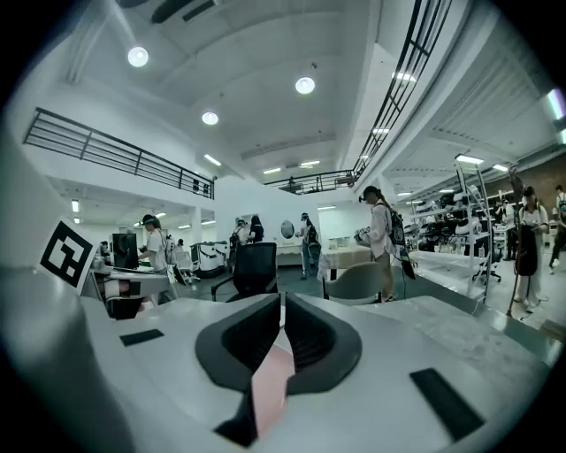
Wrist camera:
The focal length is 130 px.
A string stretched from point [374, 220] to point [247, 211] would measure 3.73 metres.
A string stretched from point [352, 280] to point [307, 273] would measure 2.56 metres.
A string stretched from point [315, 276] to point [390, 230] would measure 2.13 metres.
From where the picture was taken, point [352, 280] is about 0.79 metres away.
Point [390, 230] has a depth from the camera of 1.27 metres.
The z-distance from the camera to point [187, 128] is 3.44 metres.
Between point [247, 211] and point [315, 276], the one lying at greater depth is point [247, 211].
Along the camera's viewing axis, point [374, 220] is 1.37 metres out.
